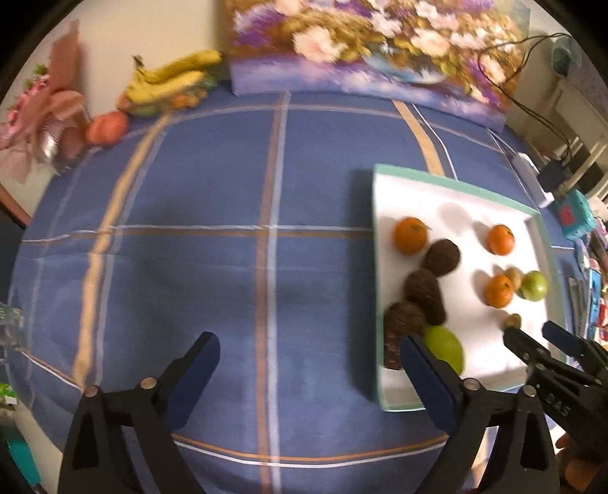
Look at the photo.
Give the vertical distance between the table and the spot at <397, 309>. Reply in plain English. Its height is 2.8 cm.
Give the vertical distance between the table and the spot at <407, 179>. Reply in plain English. Its height is 1.6 cm.
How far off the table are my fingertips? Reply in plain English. The drop is 6.1 cm.
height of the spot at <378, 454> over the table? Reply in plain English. It's 0.0 cm up.
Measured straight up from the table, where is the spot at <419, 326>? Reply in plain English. Its height is 3.0 cm.
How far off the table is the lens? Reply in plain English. The camera is at 19.5 cm.
